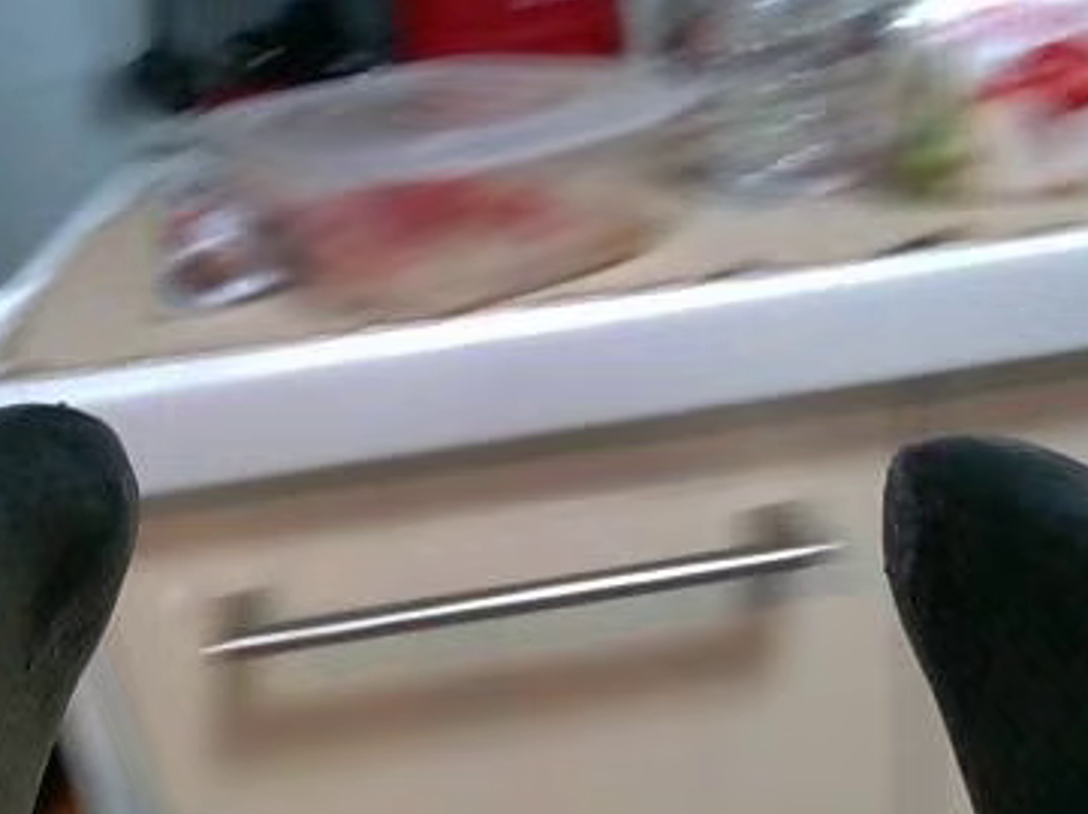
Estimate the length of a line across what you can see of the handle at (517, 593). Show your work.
Physical span ≈ 21.1 cm
Edges: (203, 656), (809, 535)
Span in pixels = √((809 − 203)² + (656 − 535)²) = 618 px
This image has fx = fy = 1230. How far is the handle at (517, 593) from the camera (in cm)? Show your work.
Distance = focal length × physical span ÷ span in pixels = 1230 × 21.1 ÷ 618 = 42.0 cm
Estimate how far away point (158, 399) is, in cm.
38.8
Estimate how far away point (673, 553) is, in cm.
42.3
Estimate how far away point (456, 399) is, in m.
0.387
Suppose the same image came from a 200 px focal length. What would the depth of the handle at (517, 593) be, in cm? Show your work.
Distance = focal length × physical span ÷ span in pixels = 200 × 21.1 ÷ 618 = 6.8 cm
